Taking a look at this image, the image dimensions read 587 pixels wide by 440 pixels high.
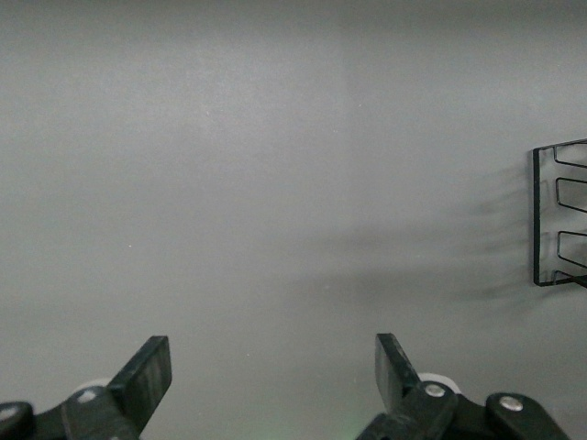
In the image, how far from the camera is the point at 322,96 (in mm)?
530

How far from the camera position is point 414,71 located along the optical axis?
0.522m

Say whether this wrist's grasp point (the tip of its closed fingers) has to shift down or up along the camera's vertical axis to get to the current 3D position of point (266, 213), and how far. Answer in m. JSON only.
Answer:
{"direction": "up", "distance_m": 0.079}

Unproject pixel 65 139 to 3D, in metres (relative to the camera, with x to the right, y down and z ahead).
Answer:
(-0.357, -0.130, 0.544)

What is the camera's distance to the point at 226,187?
55.8cm

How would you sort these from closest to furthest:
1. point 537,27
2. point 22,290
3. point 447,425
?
point 447,425 → point 537,27 → point 22,290

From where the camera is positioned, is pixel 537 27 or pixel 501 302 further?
pixel 501 302

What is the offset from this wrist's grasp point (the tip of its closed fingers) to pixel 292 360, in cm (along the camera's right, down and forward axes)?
(0.3, 17.6, 45.4)

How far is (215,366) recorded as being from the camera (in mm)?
622

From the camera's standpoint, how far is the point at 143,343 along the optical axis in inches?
24.14

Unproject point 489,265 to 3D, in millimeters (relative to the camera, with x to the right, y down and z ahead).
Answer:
(318, 68, 583)

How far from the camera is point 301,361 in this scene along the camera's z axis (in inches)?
24.36

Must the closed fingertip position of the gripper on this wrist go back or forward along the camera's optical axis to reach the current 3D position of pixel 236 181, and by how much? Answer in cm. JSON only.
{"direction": "forward", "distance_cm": 39.2}

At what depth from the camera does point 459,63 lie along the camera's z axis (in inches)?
20.47

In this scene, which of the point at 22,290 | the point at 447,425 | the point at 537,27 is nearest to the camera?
the point at 447,425

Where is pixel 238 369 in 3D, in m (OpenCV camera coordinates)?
(-0.103, 0.257, 0.623)

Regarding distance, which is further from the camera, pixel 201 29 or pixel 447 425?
pixel 201 29

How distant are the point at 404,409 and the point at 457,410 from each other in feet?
0.051

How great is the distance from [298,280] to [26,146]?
1.563 ft

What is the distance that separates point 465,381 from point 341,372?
22.1 cm

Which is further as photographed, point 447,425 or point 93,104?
point 93,104

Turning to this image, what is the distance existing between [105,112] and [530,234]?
69.6 cm

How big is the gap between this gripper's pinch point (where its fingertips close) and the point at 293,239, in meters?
0.412

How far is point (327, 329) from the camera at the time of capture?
60.6cm

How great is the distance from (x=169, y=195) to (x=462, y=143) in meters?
0.464

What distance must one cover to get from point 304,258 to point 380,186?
0.166 m

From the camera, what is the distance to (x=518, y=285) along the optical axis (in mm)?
589
